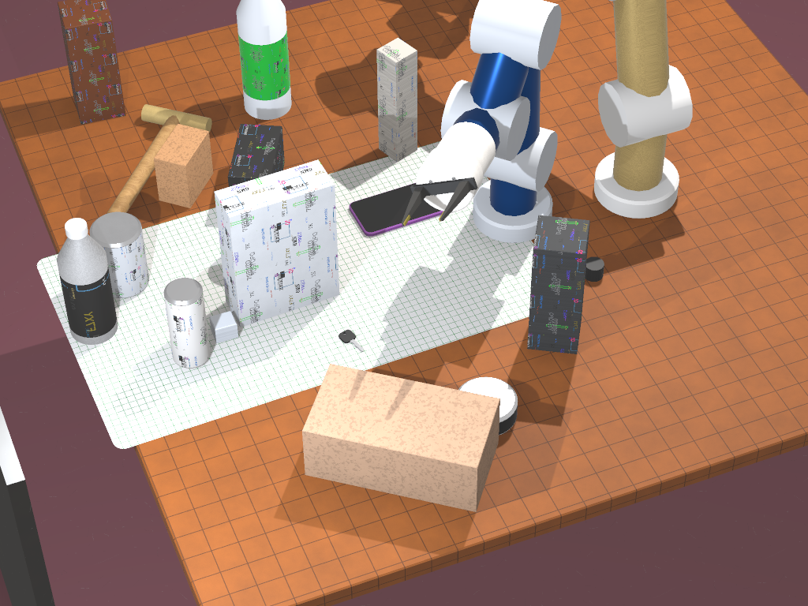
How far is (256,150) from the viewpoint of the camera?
9.420 ft

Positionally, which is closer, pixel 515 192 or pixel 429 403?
pixel 429 403

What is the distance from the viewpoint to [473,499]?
2468 millimetres

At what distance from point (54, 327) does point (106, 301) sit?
1124 mm

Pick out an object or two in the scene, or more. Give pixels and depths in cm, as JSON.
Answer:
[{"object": "cap", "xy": [594, 269], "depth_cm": 276.4}]

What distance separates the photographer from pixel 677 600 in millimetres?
3285

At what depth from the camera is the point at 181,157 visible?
2.84 meters

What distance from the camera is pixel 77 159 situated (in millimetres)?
2974

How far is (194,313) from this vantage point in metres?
2.59

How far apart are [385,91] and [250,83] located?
24.0cm

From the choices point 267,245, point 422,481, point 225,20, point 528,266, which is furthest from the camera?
point 225,20

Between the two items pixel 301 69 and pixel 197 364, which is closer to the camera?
pixel 197 364

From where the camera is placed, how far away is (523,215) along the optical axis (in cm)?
282.8

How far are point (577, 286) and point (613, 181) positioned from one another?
13.65 inches

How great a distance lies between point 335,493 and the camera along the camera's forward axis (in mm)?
2509

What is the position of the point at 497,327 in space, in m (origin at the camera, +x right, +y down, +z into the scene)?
(0.133, 0.035, 2.716)

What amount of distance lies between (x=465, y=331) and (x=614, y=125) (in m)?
0.38

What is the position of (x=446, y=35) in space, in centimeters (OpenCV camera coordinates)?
(7.1, -44.7, 318.5)
